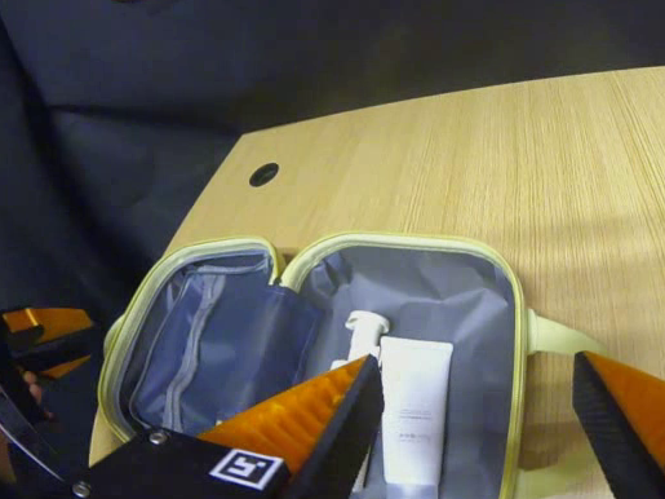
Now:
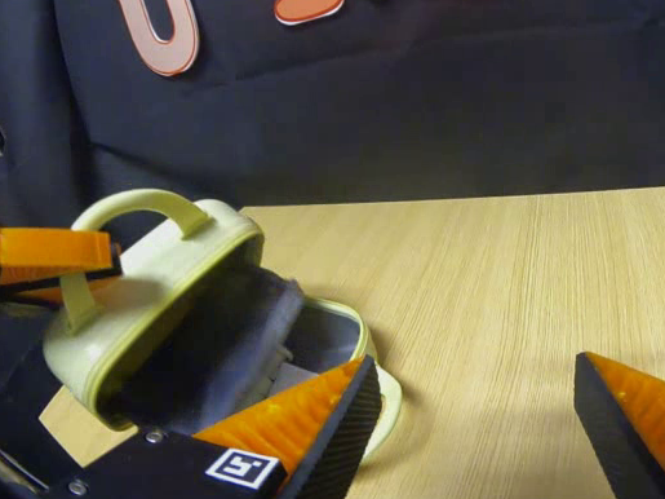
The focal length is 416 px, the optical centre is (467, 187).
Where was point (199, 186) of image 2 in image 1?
[183, 122]
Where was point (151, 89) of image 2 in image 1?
[109, 21]
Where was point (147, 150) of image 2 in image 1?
[114, 96]
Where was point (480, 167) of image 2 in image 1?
[556, 46]
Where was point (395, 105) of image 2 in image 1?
out of view
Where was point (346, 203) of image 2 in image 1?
[380, 108]
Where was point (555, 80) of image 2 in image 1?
out of view
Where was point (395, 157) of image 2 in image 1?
[449, 40]
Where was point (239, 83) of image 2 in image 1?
out of view
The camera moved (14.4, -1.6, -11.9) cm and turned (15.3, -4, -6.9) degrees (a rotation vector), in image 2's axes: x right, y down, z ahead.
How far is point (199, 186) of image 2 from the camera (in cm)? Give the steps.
Match in image 1: (183, 122)
Lens distortion: too large to triangulate
Depth by eye ≈ 77.3 cm
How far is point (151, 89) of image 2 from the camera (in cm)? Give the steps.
Match in image 1: (109, 21)
Lens distortion: too large to triangulate
Depth by eye ≈ 62.0 cm
